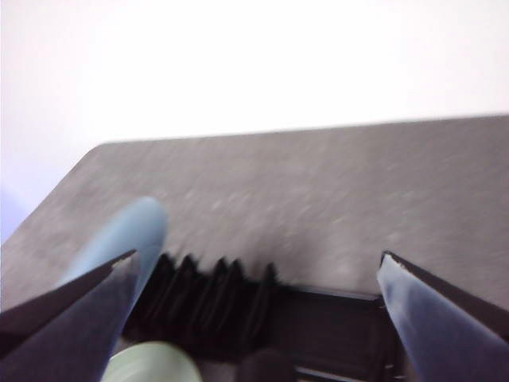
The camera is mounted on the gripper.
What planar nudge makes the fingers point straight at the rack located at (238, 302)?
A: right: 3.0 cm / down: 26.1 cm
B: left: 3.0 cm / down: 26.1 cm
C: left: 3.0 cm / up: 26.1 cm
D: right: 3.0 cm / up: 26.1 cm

B

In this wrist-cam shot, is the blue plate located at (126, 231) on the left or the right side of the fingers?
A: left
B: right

A

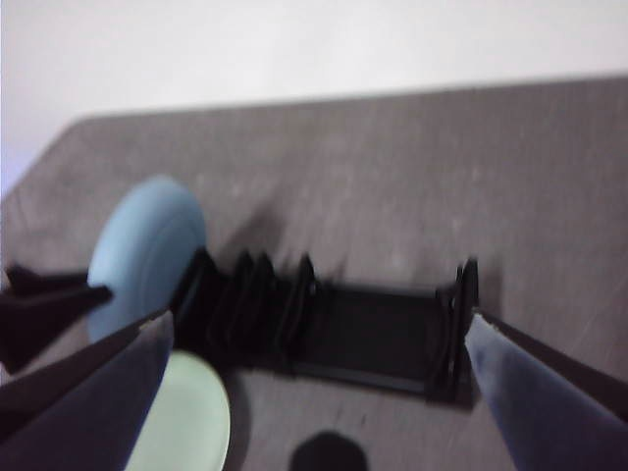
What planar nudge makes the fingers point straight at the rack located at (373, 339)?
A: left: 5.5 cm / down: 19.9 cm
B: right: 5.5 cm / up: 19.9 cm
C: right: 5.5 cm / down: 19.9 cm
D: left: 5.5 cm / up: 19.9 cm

C

